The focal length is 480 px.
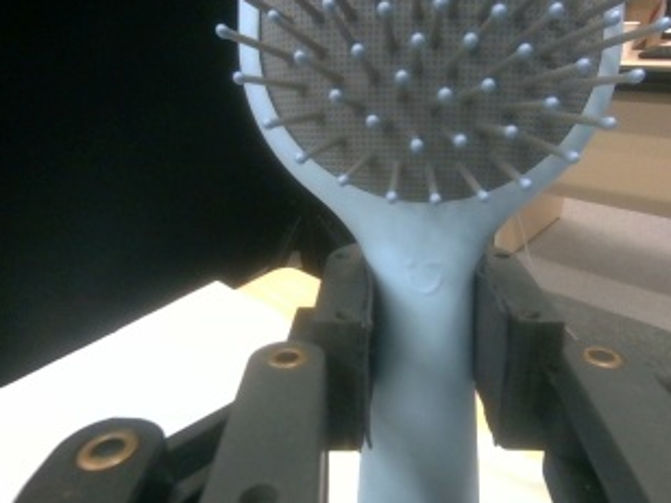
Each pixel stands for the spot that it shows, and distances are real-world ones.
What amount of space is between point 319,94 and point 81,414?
421mm

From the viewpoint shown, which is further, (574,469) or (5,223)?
(5,223)

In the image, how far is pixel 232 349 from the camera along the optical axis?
18.28 inches

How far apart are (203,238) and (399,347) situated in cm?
64.1

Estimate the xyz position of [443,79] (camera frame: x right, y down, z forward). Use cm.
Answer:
(1.8, -2.8, 7.7)

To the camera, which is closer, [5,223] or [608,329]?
[5,223]

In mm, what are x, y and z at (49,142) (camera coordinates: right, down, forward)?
(-318, -122, 554)

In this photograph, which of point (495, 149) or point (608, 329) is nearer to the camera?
point (495, 149)

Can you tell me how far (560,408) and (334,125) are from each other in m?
0.059

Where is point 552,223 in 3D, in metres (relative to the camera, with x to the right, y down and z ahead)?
(0.995, -0.130, 2.095)

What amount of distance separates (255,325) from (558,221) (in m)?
1.962

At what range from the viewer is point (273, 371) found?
0.069 meters

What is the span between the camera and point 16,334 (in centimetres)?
55.9

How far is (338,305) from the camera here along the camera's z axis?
0.264 feet

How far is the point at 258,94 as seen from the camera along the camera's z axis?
0.084 meters

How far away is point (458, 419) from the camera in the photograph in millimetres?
91

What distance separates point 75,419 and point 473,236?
0.427m

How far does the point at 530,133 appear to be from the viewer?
7.8 centimetres

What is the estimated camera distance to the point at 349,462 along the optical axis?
0.333 m

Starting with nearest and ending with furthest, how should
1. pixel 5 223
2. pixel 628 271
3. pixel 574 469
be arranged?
1. pixel 574 469
2. pixel 5 223
3. pixel 628 271

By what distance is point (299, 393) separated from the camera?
0.064 meters

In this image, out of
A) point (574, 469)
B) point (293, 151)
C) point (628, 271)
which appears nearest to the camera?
point (574, 469)

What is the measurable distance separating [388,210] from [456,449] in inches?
1.93
